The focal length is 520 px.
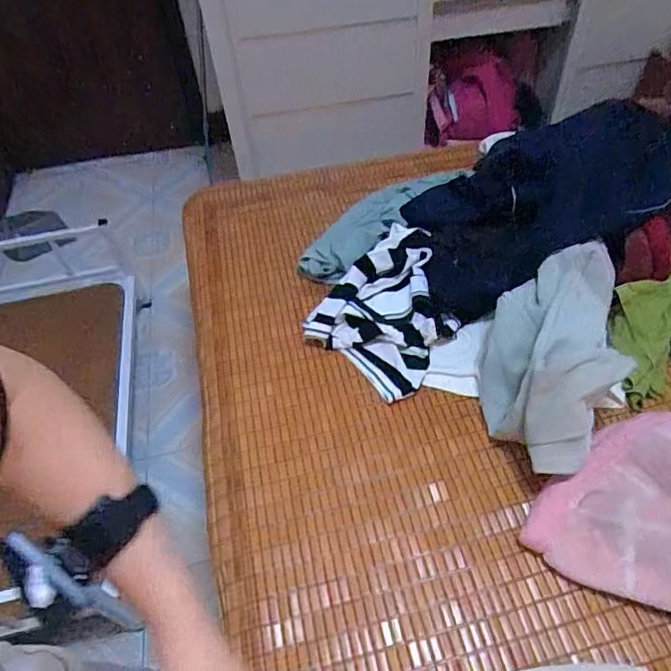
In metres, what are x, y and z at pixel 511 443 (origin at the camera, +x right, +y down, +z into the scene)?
(0.288, 0.176, 0.854)

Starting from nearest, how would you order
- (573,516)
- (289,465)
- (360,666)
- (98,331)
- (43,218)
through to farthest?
(360,666), (573,516), (289,465), (98,331), (43,218)

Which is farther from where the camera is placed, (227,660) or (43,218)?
(43,218)

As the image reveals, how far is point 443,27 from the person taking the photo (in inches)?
74.38

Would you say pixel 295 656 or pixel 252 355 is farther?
pixel 252 355

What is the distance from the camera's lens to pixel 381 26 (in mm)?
1805

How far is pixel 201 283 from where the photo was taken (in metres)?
1.161

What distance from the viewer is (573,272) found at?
3.087 feet

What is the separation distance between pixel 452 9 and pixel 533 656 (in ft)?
6.519

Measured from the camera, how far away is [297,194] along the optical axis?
51.75 inches

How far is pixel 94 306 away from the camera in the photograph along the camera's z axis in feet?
5.053

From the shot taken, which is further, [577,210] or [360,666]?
[577,210]

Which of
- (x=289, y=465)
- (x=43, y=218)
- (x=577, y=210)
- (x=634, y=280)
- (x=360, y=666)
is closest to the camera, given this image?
(x=360, y=666)

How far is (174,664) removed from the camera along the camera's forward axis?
34.5cm

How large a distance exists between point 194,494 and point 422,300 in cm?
79.4

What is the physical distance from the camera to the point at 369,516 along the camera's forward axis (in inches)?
31.67

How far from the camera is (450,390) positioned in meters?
0.934

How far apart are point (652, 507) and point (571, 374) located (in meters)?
0.211

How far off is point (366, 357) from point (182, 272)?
1.166 m

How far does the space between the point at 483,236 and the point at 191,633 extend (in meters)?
0.944

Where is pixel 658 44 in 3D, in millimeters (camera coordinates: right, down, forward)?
(1309, -1182, 2019)

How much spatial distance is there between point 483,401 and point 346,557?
0.348m

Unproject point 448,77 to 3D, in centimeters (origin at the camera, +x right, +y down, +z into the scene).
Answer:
(48.3, -109.8, 215.1)
